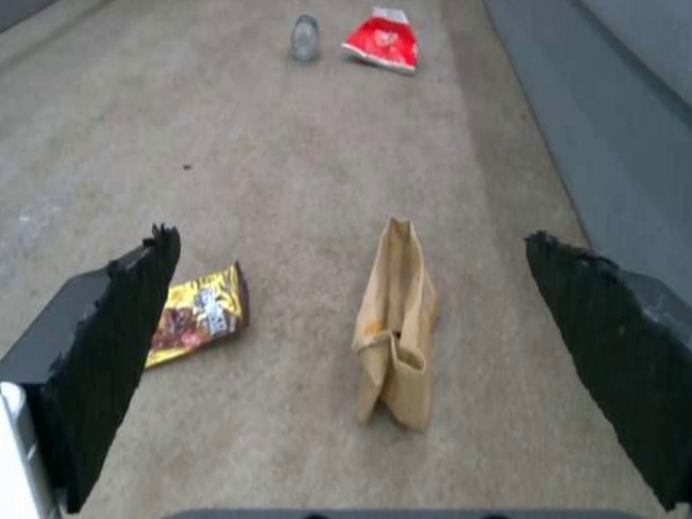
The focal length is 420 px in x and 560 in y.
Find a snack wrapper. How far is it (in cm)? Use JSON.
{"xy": [206, 310], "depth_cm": 45.1}
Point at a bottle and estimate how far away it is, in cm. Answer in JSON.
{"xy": [304, 34], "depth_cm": 88.8}
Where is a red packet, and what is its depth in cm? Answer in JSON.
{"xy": [384, 40], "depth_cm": 89.6}
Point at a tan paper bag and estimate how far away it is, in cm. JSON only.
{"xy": [398, 371], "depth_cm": 33.5}
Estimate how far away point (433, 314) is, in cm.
44.0
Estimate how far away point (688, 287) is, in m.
0.365
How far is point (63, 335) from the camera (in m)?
0.073
